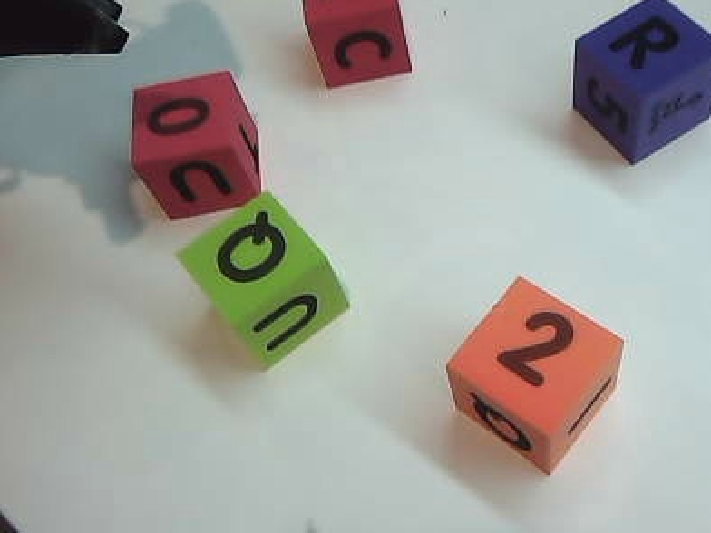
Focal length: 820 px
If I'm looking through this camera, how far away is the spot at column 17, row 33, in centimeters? Maybe 33.3 cm.
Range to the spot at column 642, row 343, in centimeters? Close to 36.6 cm.
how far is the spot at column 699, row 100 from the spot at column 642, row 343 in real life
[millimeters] Looks like 129 mm.
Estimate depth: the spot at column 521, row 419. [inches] Its depth is about 12.2 in.
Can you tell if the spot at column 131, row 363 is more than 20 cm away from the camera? Yes
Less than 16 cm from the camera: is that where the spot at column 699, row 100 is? No
